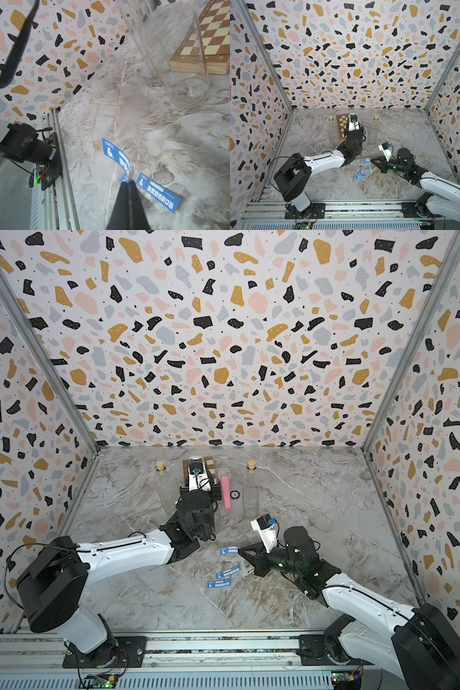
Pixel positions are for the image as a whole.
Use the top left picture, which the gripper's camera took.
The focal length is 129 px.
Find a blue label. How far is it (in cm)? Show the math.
Position in the image: (158, 196)
Endpoints: (138, 177), (177, 206)
Size in pixels = √((177 - 138)² + (206 - 177)²) = 49 px
Real size ≈ 7.5 cm
Distance = focal length · real size / size in pixels = 129 · 7.5 / 49 = 19.7 cm
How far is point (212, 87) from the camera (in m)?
0.249
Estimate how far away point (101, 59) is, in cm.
69.2
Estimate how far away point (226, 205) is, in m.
0.158
